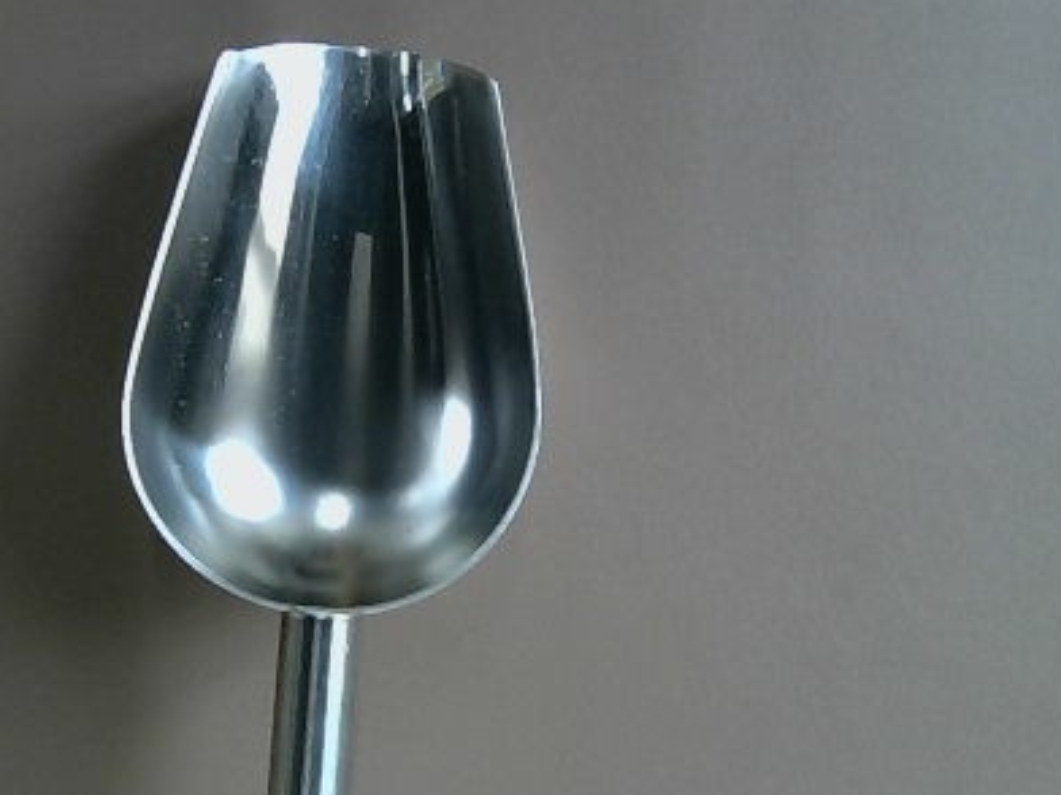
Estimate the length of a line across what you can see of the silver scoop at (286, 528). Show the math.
Actual size ≈ 7.5 cm
Endpoints: (137, 491), (463, 573)
Apparent size = √((463 − 137)² + (573 − 491)²) = 336 px
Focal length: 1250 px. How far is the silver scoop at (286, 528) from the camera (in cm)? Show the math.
Depth = focal length × actual size ÷ apparent size = 1250 × 7.5 ÷ 336 = 27.9 cm
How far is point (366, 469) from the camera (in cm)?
28.8
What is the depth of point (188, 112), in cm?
32.7
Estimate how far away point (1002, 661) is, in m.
0.336
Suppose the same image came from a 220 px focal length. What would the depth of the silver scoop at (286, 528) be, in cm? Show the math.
Depth = focal length × actual size ÷ apparent size = 220 × 7.5 ÷ 336 = 4.9 cm
